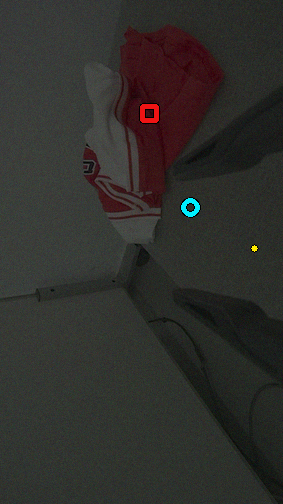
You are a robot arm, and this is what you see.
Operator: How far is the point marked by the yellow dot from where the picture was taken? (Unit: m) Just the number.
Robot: 0.273
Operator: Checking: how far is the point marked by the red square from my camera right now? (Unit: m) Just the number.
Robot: 0.326
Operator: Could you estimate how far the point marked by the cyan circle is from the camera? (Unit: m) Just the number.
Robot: 0.332
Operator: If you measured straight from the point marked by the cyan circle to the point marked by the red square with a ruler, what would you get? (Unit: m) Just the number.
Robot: 0.126
